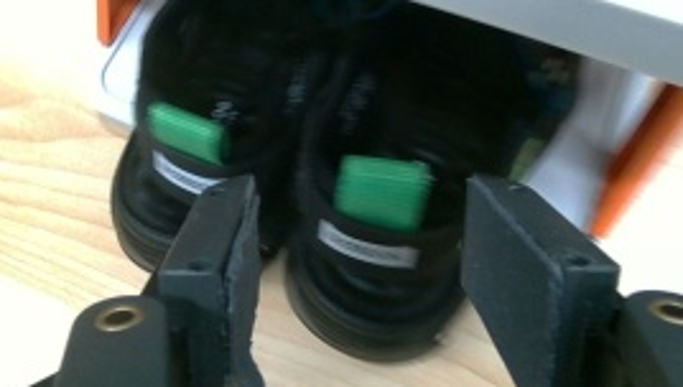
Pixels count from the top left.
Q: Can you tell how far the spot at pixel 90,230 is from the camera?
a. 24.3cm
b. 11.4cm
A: a. 24.3cm
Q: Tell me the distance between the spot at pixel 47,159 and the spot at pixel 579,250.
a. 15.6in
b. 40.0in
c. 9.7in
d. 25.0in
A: c. 9.7in
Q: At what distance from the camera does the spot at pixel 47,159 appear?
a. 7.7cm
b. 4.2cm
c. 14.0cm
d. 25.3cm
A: d. 25.3cm
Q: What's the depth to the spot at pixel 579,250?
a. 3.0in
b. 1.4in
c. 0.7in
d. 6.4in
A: a. 3.0in
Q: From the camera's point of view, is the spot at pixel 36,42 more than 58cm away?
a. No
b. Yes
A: a. No
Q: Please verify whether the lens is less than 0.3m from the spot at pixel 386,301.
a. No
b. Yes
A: b. Yes
